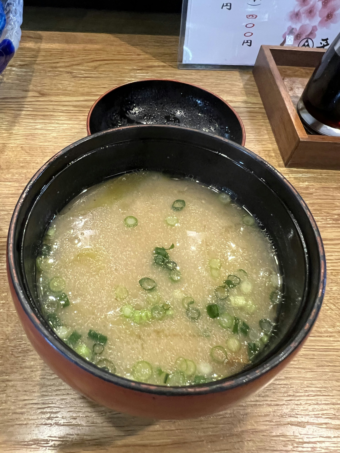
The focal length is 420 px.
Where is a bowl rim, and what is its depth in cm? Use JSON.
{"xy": [151, 387], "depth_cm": 12.7}
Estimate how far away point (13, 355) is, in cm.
18.5
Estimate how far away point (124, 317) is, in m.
0.177
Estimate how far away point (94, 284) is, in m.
0.186
